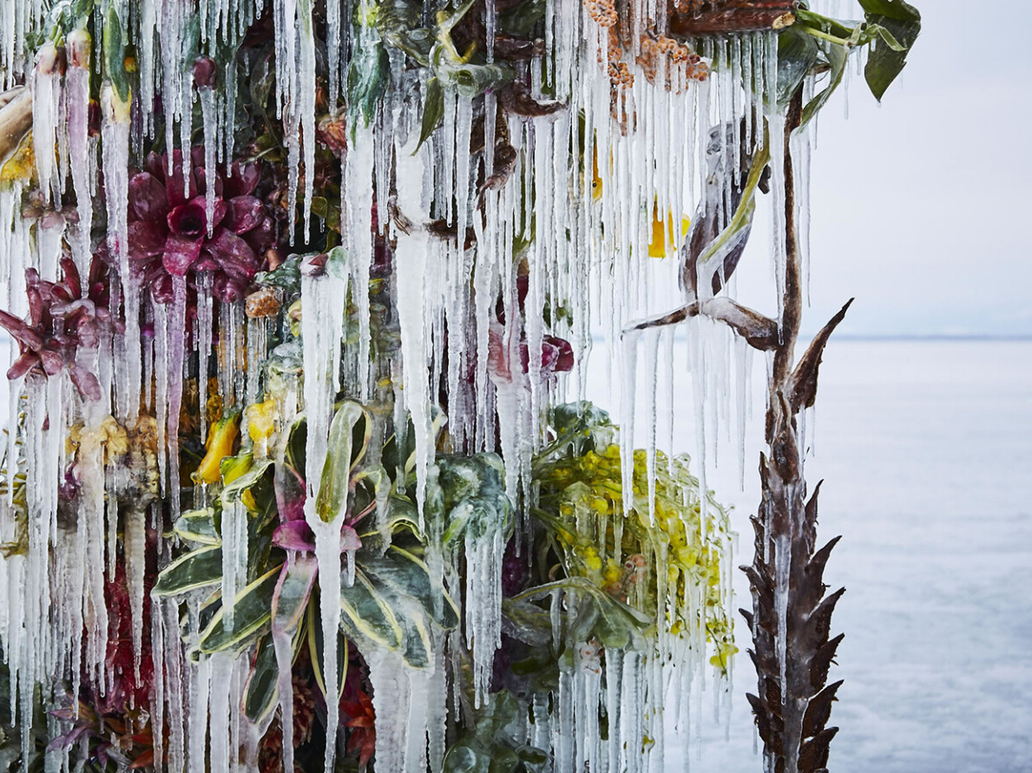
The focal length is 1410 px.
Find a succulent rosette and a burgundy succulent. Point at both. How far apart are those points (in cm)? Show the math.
Succulent rosette: pixel (199, 227), depth: about 136.9 cm
Burgundy succulent: pixel (62, 324), depth: about 136.8 cm
Difference in the image plane: about 16.3 cm
Depth difference = 136.9 - 136.8 = 0.1 cm
Distance = sqrt(difference in the image plane^2 + depth difference^2) = sqrt(16.3^2 + 0.1^2) = 16.3 cm
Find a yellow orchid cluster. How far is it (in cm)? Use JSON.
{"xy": [643, 539], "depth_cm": 140.9}
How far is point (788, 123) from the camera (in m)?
1.298
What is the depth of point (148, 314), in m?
1.398
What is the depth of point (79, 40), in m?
1.325
